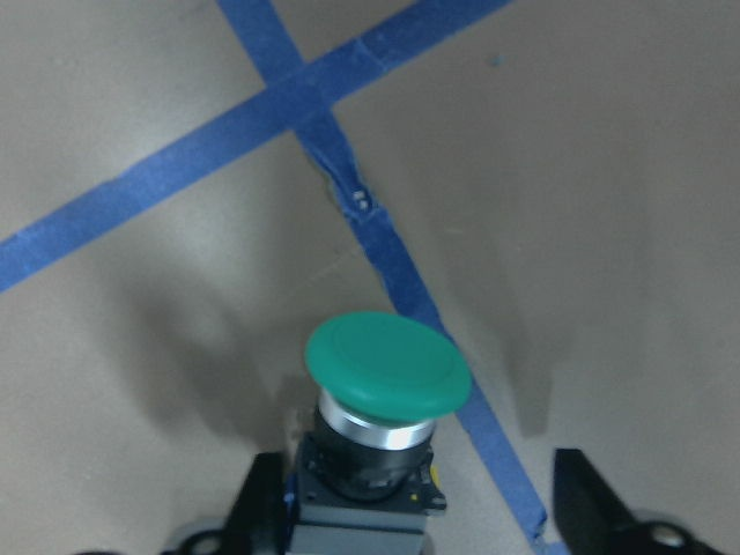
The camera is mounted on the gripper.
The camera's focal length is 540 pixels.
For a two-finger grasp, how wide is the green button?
A grasp on the green button requires a jaw opening of about 3.9 centimetres.

